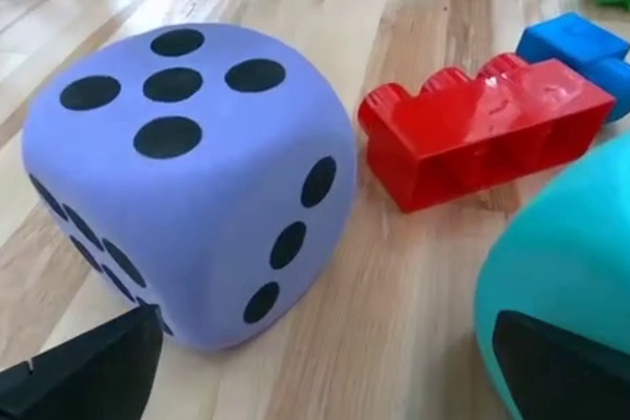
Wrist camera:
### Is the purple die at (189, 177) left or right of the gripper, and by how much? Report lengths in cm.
left: 3.3 cm

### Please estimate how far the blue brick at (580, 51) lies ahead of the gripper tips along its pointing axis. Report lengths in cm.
13.8 cm

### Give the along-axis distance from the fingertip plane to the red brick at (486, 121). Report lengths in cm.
9.8 cm

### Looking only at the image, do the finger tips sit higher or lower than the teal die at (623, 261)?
lower

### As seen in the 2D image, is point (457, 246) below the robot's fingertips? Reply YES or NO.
NO

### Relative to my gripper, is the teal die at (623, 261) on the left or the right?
right

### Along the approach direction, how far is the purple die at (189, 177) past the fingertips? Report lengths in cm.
0.8 cm

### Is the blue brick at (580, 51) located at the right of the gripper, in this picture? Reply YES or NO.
YES

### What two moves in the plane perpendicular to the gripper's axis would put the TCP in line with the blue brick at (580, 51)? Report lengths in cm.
right: 12.8 cm, up: 6.8 cm

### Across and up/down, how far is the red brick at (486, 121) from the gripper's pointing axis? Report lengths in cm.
right: 7.1 cm, up: 3.9 cm

